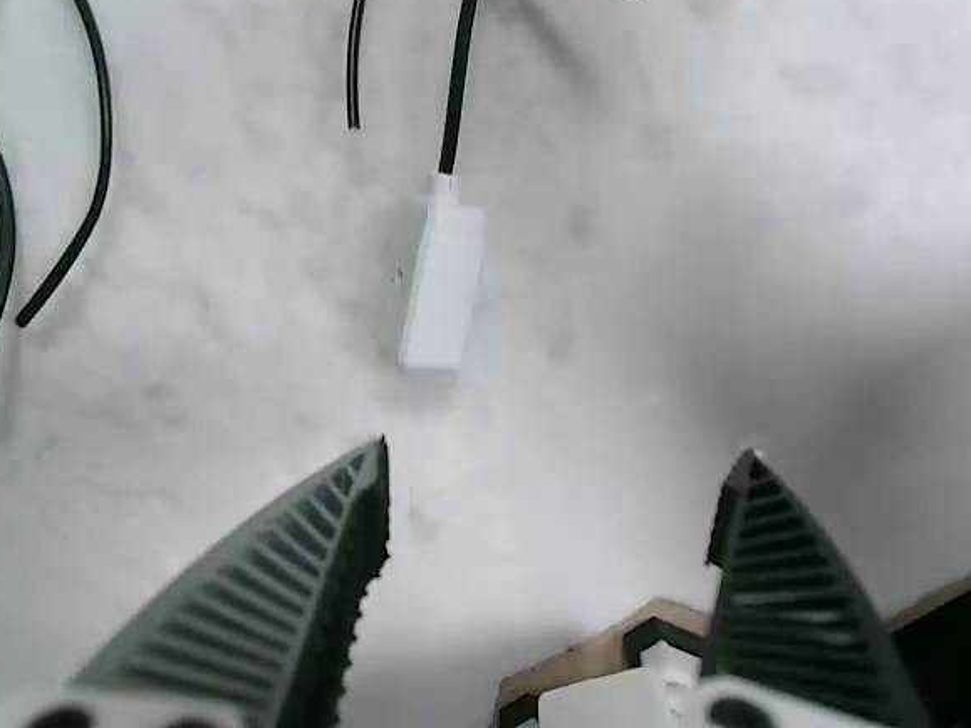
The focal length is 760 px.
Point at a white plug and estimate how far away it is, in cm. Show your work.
Position in the image: (446, 275)
Edges: (426, 370), (463, 205)
Size in pixels = √((463 - 426)² + (370 - 205)²) = 169 px
Actual size ≈ 5.4 cm
Distance = focal length × actual size / size in pixels = 760 × 5.4 / 169 = 24.3 cm
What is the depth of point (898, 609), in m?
0.252
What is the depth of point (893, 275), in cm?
22.9
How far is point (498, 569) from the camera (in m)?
0.260
